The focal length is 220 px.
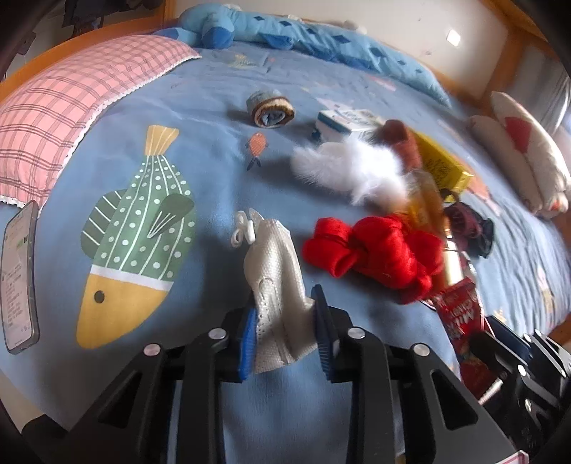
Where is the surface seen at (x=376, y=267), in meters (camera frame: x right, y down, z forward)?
(0.058, 0.019, 0.132)

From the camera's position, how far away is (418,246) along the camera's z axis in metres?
0.141

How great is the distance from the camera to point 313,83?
0.434m

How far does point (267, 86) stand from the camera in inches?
13.72

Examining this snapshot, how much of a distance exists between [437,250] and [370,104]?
438 millimetres

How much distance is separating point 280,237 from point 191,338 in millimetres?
79

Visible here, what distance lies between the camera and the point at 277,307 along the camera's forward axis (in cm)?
10.4

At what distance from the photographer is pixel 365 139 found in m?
0.231

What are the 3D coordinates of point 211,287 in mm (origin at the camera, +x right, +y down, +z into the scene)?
(-47, 31, 131)

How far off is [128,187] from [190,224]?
0.249 ft

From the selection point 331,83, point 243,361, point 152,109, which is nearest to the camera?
point 243,361

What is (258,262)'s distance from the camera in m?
0.110

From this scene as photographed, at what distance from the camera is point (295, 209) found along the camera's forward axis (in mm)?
177

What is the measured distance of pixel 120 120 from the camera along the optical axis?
7.61 inches

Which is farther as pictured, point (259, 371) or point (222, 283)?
point (222, 283)

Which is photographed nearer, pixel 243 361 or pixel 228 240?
pixel 243 361

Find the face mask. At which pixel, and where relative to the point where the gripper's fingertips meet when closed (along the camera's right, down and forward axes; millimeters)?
(274, 271), offset (-5, -19, -23)

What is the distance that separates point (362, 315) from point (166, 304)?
0.128m
